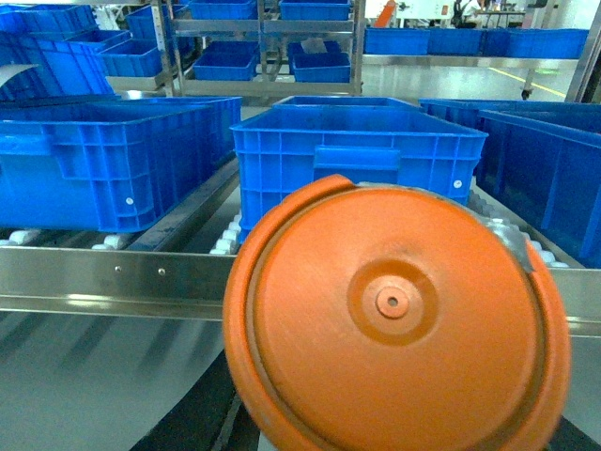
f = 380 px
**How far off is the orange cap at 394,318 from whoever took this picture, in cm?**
7.0 centimeters

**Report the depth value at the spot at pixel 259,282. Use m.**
0.070 meters

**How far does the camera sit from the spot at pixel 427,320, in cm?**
7.1 centimeters

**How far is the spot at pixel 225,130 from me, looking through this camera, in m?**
1.096 meters

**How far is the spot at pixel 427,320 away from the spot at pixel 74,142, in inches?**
22.1 inches

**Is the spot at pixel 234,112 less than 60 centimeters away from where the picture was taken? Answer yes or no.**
no

